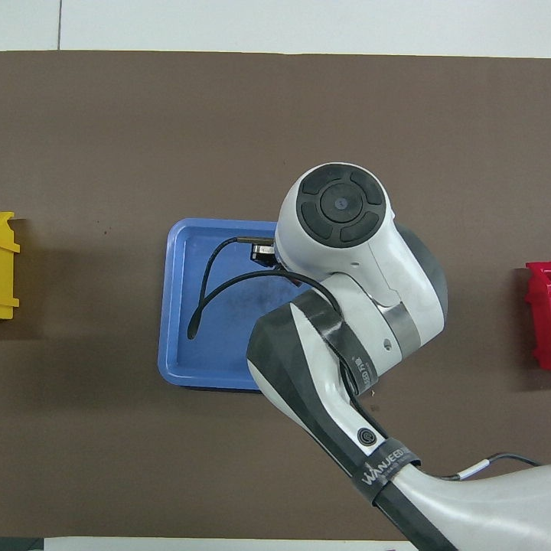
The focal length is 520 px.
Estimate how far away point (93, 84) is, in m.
0.89
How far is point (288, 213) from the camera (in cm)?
41.6
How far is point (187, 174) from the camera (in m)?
0.88
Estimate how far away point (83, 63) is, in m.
0.89
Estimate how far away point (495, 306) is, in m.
0.85
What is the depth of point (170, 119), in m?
0.89
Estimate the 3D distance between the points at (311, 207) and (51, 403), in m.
0.63
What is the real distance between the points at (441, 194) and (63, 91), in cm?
66.0
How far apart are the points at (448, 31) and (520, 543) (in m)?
0.84
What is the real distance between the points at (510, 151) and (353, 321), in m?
0.62
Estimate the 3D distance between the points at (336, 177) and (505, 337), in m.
0.57
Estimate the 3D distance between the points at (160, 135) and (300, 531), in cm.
67.8
